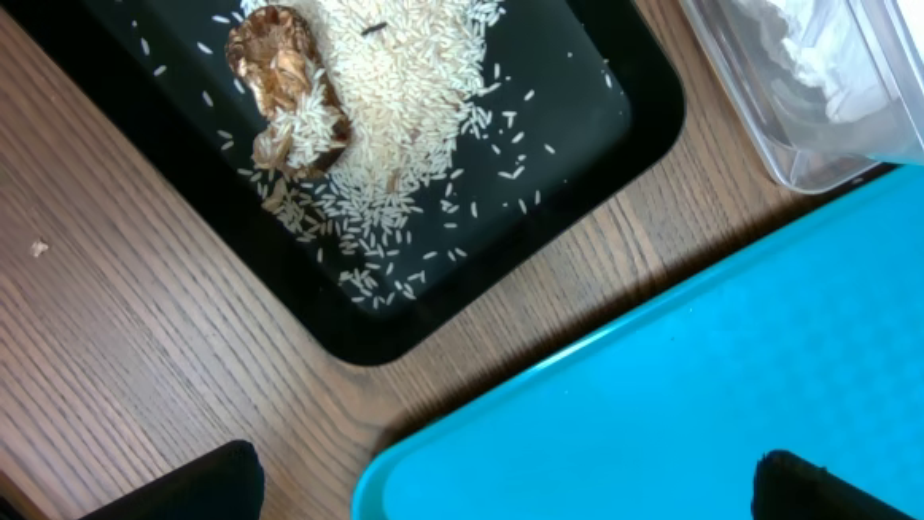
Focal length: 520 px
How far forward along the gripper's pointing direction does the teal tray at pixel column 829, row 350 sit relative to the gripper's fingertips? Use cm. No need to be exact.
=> 17
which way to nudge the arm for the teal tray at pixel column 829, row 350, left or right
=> right
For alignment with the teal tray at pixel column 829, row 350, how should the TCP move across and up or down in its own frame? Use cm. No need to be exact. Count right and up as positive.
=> [18, -8]
